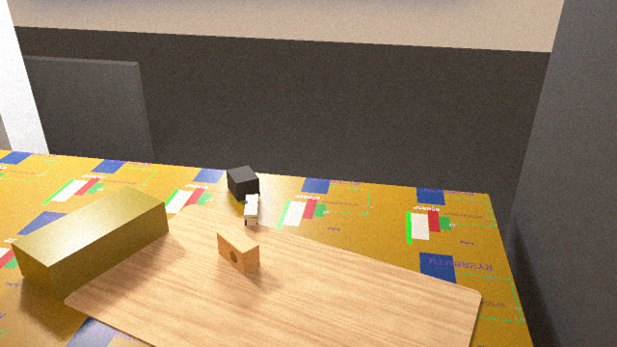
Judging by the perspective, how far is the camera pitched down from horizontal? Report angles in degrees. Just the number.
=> 29
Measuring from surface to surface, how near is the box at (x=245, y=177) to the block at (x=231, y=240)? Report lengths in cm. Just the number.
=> 14.8
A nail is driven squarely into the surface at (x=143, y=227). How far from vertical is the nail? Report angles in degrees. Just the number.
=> 90
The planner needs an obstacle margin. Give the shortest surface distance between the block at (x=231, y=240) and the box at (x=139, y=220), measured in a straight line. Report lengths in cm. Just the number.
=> 11.8
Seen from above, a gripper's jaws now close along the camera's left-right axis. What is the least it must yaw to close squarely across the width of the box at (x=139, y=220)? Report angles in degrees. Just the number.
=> 34
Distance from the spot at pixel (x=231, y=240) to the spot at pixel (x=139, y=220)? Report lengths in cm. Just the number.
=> 16.6
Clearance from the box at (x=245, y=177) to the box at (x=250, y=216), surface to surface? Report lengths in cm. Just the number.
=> 2.4
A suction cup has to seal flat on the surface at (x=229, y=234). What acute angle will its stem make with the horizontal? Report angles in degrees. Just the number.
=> 89
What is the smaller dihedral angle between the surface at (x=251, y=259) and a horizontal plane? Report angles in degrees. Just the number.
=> 90
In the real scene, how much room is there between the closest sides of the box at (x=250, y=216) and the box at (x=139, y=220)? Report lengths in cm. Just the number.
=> 13.8
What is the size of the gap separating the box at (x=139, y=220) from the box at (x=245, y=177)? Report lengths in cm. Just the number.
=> 15.5
